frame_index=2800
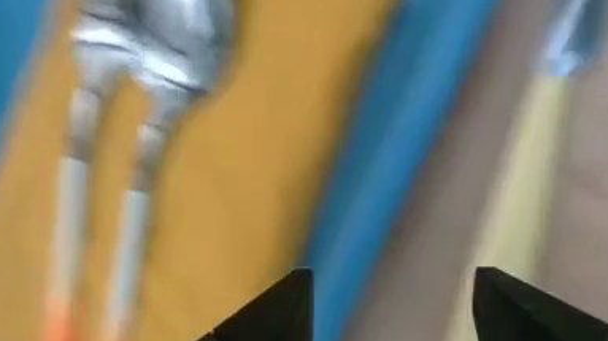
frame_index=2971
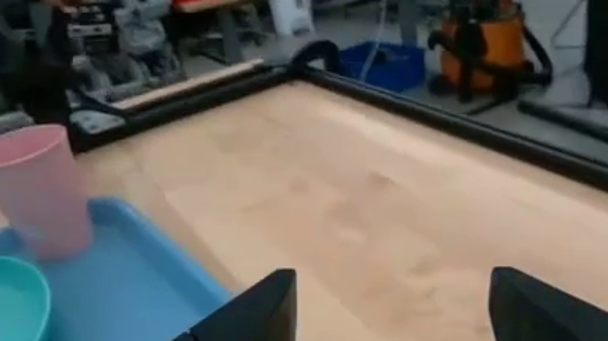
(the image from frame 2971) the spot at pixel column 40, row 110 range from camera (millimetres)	674
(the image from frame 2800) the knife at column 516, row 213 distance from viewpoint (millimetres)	136
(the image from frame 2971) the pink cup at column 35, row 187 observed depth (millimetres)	446
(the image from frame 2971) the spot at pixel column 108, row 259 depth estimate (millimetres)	477
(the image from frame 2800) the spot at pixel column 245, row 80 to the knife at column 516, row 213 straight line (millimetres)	89
